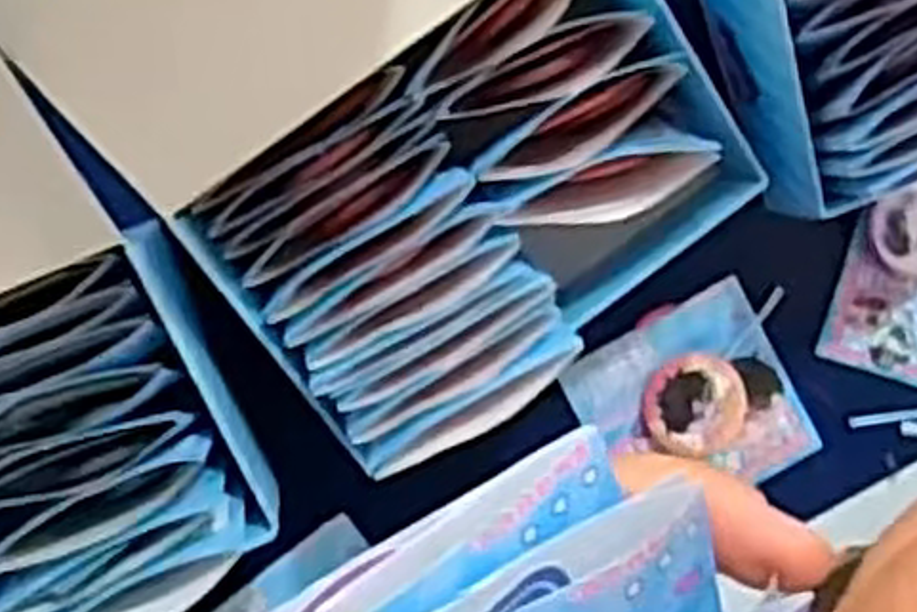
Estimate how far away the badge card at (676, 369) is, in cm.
45.5
